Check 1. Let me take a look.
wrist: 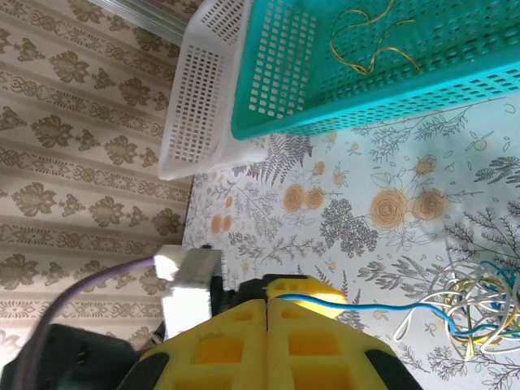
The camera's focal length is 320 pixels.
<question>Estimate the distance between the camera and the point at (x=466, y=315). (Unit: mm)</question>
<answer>247 millimetres</answer>
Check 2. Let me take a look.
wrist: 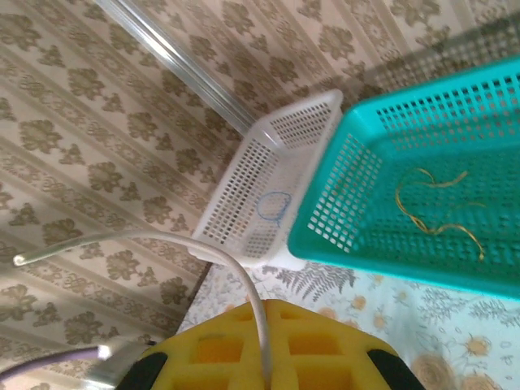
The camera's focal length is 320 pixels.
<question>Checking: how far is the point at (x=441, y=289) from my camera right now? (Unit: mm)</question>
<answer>354 millimetres</answer>
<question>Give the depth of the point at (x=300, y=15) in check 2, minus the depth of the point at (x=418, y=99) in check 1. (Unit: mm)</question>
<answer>277 millimetres</answer>
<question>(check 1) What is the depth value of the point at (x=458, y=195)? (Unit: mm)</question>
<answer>270 millimetres</answer>
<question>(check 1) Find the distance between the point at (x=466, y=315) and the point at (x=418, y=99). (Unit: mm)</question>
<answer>177 millimetres</answer>
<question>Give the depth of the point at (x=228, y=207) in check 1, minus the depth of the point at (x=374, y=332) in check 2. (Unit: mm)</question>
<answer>203 millimetres</answer>
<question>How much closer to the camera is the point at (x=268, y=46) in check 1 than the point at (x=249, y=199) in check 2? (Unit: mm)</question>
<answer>277 millimetres</answer>
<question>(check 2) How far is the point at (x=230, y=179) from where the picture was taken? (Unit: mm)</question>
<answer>685 millimetres</answer>
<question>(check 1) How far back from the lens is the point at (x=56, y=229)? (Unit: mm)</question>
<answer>639 millimetres</answer>
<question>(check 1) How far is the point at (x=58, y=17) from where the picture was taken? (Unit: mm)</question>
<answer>644 millimetres</answer>
